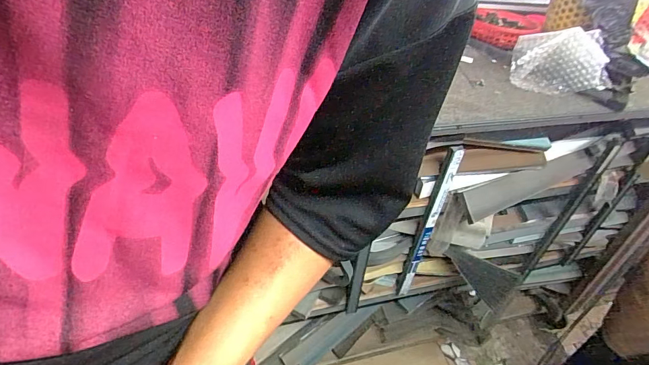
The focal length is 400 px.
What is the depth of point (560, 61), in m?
0.81
